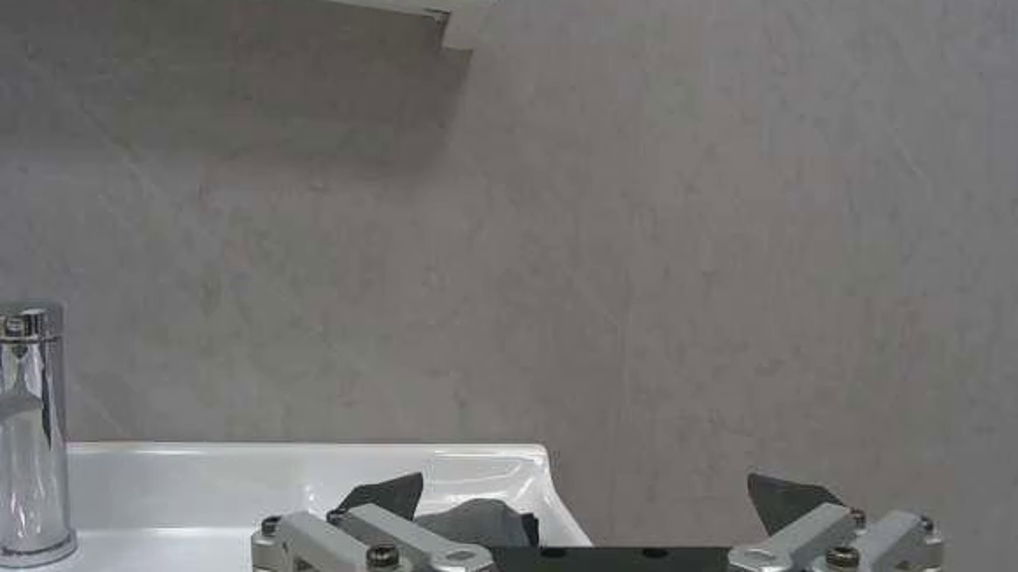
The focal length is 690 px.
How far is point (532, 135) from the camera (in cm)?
64.6
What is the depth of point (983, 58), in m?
0.763
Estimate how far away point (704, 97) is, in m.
0.686
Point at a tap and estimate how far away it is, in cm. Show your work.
Position in the image: (37, 536)
Edges: (38, 302), (38, 565)
Span in pixels = 565 - 302 = 263 px
True span ~ 19.4 cm
Depth = focal length * true span / span in pixels = 690 * 19.4 / 263 = 50.9 cm
